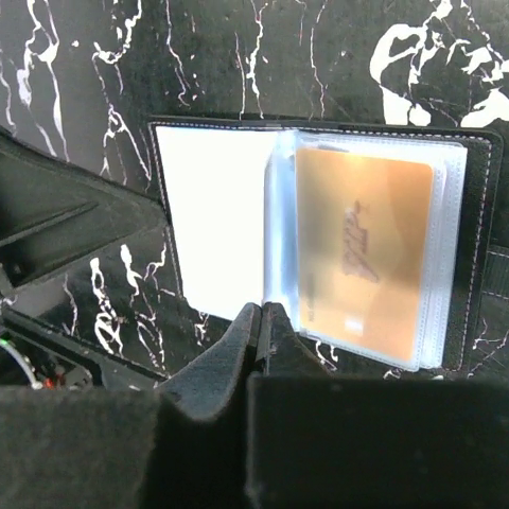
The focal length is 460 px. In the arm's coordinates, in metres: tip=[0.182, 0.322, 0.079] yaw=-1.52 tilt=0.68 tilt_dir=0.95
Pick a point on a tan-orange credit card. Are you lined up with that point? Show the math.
Tan-orange credit card: pixel (365, 195)
Going straight down, the gripper lands at: (338, 248)
Error right in the image ≈ 0.009 m
Error up in the image ≈ 0.024 m
Image right, in the arm's axes = (cos(yaw), sin(yaw)) = (cos(-1.52), sin(-1.52)) = (0.051, -0.999)
Image up, in the arm's axes = (-sin(yaw), cos(yaw)) = (0.999, 0.051)
Move = error right · image right + error up · image up = 0.009 · (0.051, -0.999) + 0.024 · (0.999, 0.051) = (0.024, -0.008) m
New position = tip + move = (0.182, 0.322) + (0.024, -0.008) = (0.206, 0.314) m
Distance to move = √(0.024² + (-0.008)²) = 0.025 m
Lined up (within 0.02 m)? 0.025 ≥ 0.02, so no
